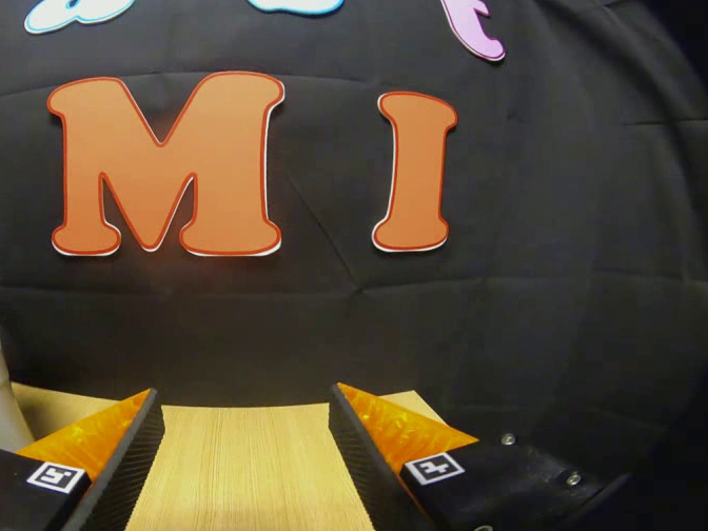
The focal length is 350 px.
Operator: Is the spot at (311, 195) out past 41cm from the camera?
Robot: Yep.
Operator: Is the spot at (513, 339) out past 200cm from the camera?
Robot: Nope.
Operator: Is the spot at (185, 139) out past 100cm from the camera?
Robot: Nope.
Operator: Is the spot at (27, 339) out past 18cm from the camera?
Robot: Yep.
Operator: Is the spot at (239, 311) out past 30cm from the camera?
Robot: Yep.
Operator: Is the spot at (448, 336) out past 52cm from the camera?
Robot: Yep.
